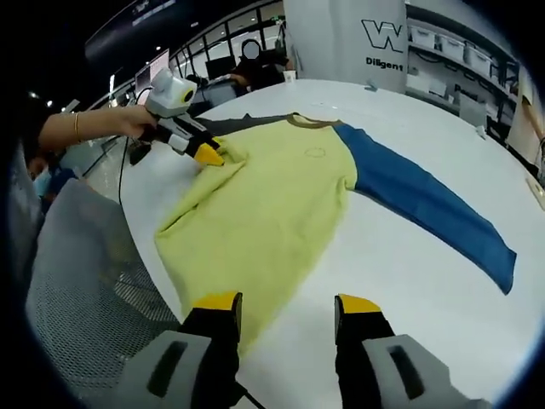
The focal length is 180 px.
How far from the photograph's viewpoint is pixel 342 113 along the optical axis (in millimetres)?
415

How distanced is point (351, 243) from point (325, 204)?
0.055 metres

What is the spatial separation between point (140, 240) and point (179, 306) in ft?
0.468

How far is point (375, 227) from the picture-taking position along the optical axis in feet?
0.593

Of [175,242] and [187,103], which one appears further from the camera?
[187,103]

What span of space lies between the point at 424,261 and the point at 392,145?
9.71 inches

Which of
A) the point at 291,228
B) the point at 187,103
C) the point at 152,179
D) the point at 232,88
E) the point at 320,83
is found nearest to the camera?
the point at 291,228

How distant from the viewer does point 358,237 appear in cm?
17.7

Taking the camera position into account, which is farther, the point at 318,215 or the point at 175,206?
the point at 175,206

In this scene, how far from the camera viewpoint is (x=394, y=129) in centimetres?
34.0

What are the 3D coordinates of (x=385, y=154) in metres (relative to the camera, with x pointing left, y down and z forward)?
(-0.179, -0.103, 0.265)

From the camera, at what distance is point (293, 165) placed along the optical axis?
26.6cm

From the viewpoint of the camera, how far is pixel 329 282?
0.496 feet

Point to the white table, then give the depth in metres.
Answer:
(426,282), 0.128 metres

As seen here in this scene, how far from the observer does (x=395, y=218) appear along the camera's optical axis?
184 mm

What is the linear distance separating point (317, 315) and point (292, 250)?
0.222ft

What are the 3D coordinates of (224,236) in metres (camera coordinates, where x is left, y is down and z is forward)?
(0.066, 0.026, 0.197)

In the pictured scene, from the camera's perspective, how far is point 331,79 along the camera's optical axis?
199.4 cm
